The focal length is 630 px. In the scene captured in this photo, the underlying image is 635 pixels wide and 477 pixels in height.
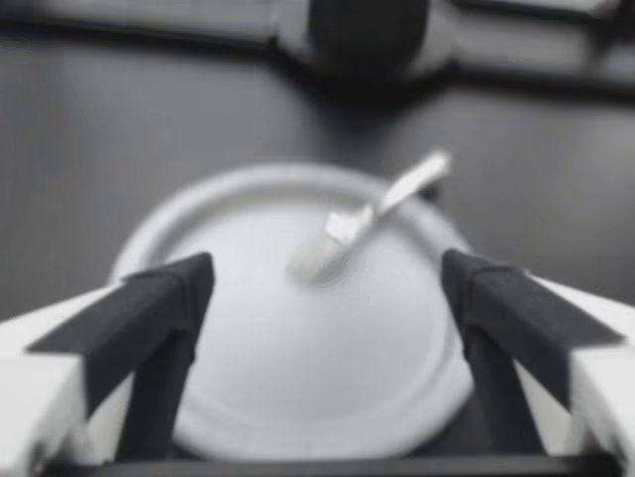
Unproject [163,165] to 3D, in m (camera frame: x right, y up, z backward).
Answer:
(-0.139, 0.056, -0.508)

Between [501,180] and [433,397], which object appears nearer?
[433,397]

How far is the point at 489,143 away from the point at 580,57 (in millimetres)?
210

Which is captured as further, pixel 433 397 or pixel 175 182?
pixel 175 182

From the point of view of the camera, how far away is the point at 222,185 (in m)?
0.448

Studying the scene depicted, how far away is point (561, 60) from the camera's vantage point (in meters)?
0.687

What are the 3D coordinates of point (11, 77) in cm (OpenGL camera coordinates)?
(-29.8, 14.5, -57.7)

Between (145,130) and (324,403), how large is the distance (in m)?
0.304

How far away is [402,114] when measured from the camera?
58.8 centimetres

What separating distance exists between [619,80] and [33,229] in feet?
1.893

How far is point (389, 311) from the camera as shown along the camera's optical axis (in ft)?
1.338

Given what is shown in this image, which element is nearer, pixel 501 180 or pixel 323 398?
pixel 323 398

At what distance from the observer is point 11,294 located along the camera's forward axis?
1.334 feet

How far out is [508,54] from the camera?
681mm

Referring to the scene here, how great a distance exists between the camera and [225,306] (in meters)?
0.399

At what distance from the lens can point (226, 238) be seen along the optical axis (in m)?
0.431

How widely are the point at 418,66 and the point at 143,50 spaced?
26.9cm

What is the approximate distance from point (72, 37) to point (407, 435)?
514 millimetres

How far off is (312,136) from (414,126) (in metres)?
0.096

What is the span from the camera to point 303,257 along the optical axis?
1.405 ft

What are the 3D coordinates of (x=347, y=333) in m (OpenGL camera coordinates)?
(0.007, -0.061, -0.394)
